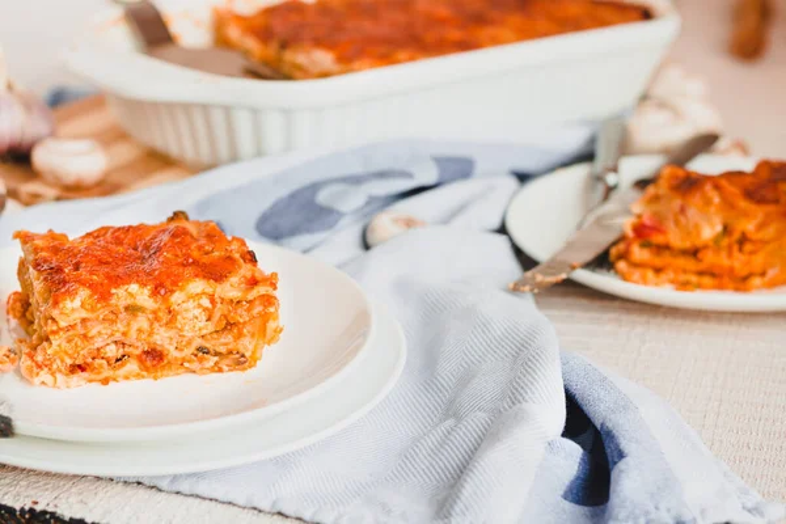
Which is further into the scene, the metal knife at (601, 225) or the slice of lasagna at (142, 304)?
The metal knife
